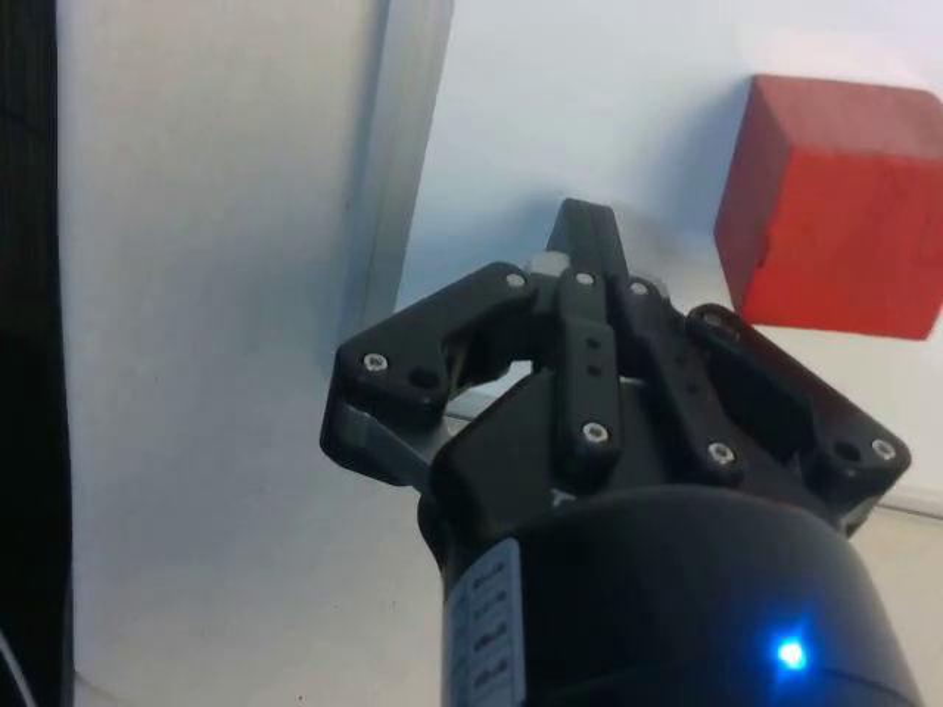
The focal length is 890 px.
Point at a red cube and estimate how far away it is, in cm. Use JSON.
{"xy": [830, 229], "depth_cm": 21.6}
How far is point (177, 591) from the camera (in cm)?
40.2
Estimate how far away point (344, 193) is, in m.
0.284
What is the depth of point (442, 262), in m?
0.292
